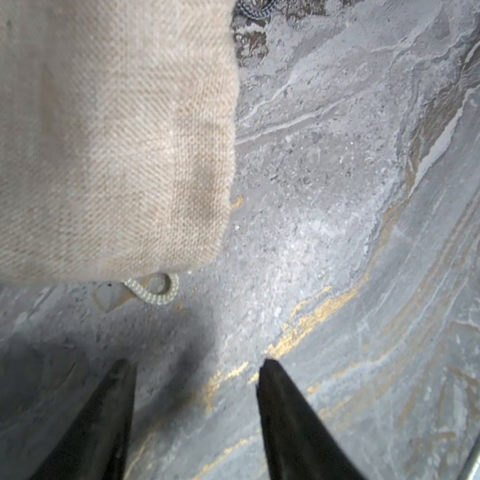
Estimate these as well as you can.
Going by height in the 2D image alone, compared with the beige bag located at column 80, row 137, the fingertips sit lower.
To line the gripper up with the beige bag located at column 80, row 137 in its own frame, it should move 1.1 in left and 2.7 in up.
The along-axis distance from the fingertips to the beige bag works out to 0.4 in.
